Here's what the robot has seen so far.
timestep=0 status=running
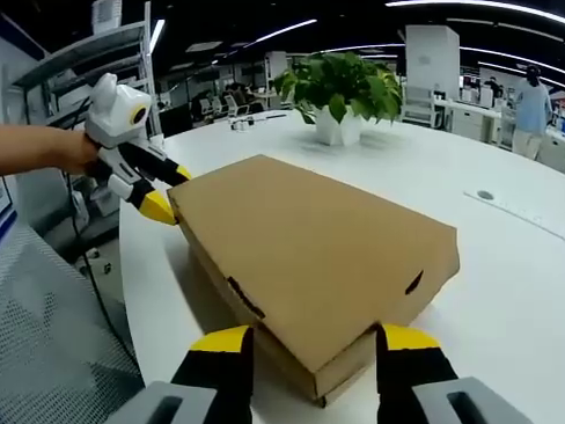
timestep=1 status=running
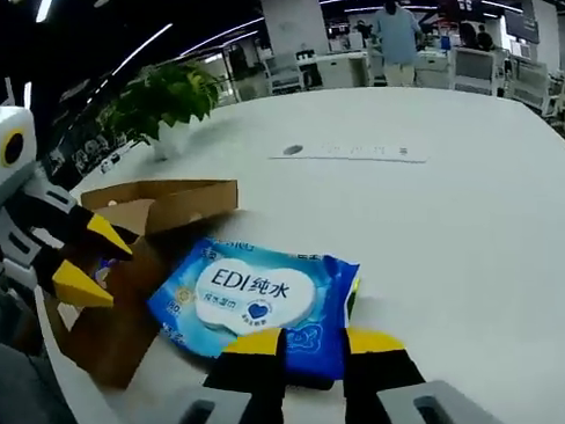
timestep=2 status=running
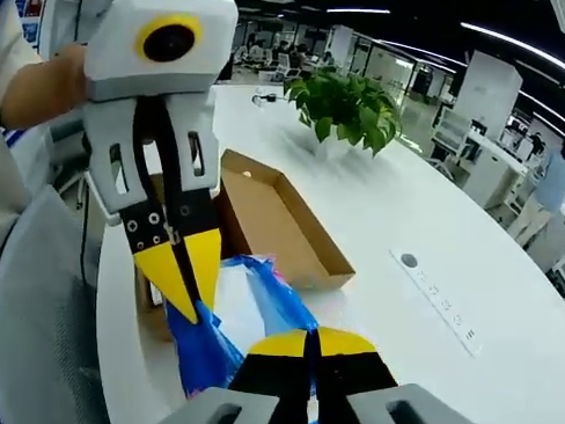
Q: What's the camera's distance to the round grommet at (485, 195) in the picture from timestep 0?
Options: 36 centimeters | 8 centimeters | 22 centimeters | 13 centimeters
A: 36 centimeters
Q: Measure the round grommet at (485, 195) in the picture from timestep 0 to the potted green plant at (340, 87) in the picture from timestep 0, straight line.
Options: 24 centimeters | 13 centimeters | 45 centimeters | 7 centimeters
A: 45 centimeters
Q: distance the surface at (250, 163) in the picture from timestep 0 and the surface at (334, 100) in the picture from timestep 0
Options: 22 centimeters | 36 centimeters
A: 36 centimeters
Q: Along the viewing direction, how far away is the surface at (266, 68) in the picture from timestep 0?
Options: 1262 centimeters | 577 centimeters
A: 577 centimeters
